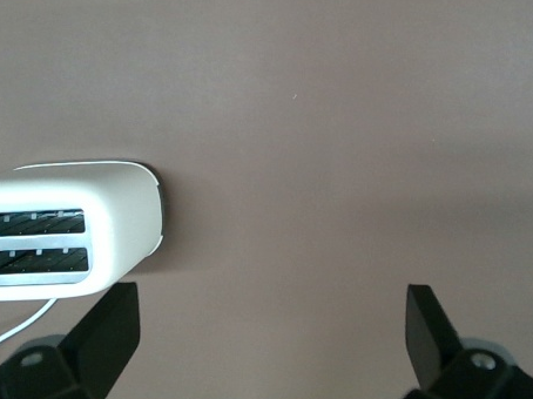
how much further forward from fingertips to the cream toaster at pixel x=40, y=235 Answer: ~329 mm
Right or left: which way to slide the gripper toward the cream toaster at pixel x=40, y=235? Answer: left
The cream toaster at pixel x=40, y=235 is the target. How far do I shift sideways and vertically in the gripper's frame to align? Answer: left: 278 mm; down: 72 mm
